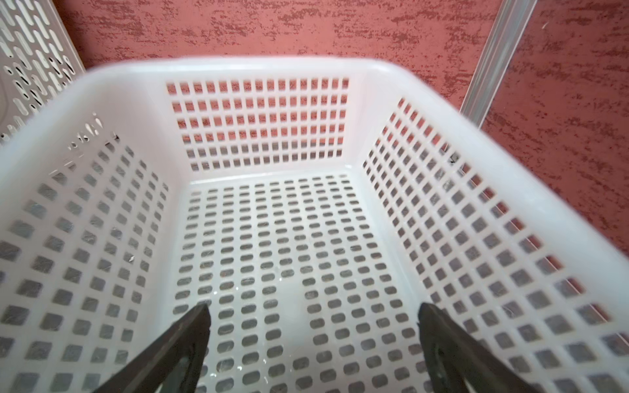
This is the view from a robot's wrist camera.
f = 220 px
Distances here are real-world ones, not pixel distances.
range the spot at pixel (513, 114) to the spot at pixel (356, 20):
29.9 cm
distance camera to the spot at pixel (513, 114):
36.4 cm
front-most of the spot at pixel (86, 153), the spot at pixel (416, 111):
The spot at pixel (86, 153)
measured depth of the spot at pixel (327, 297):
19.5 cm
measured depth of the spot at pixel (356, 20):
37.5 cm
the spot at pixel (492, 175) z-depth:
13.6 cm
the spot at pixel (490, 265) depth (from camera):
14.0 cm
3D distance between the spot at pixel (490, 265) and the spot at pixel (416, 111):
12.5 cm
